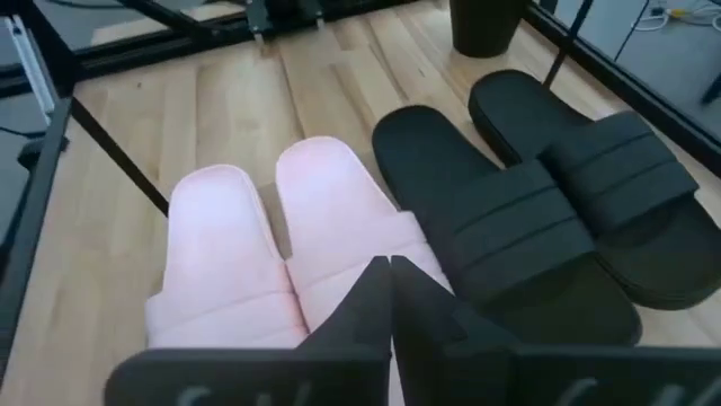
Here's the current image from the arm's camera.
**Please determine whether point (638, 194) is closer to the camera than point (641, 37).
[A] Yes
[B] No**
A

**Between point (261, 43) and point (623, 261), what's the distance?
[A] 87 cm
[B] 59 cm**
B

**farther from camera: point (640, 230) or point (276, 321)?
[A] point (640, 230)
[B] point (276, 321)**
A

**Tell me the distance between the camera and point (571, 64).
[A] 51 cm
[B] 23 cm
[C] 110 cm**
A

**Give me the depth of point (623, 261).
[A] 230 cm
[B] 110 cm
[C] 53 cm
[D] 25 cm**
D

**depth of point (261, 43)
[A] 62 cm
[B] 91 cm**
A

**What is the direct line distance between point (641, 37) and point (638, 194)?
[A] 120 cm
[B] 247 cm**
B

